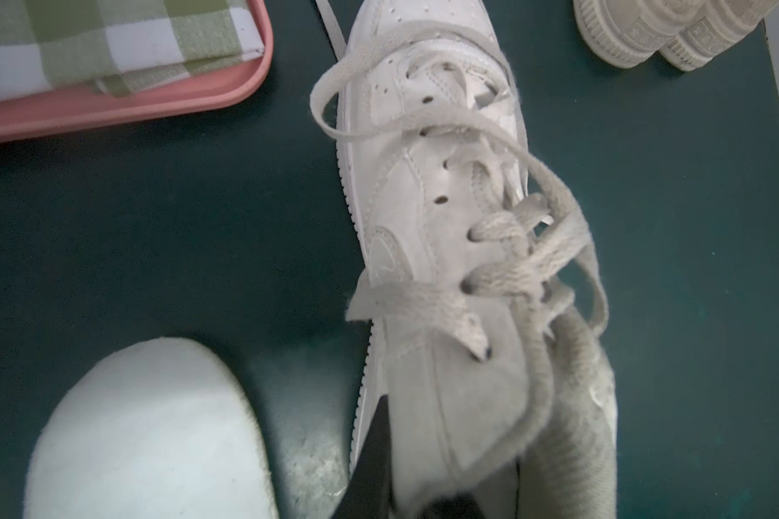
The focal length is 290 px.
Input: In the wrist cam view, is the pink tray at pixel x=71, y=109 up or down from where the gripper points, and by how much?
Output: Approximately 3.3 inches up.
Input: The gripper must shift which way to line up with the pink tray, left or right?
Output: Left.
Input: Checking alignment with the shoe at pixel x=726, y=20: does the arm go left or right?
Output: Easy: right.
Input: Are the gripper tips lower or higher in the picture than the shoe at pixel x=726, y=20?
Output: In the picture, the gripper tips appear lower than the shoe at pixel x=726, y=20.
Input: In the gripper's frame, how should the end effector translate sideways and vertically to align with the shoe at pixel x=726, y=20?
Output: It's 9.1 inches right and 5.3 inches up.
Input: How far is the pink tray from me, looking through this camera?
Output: Around 4.4 inches.
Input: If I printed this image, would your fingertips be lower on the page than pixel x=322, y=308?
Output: Yep.
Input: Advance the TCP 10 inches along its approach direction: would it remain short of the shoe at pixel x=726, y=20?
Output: nope
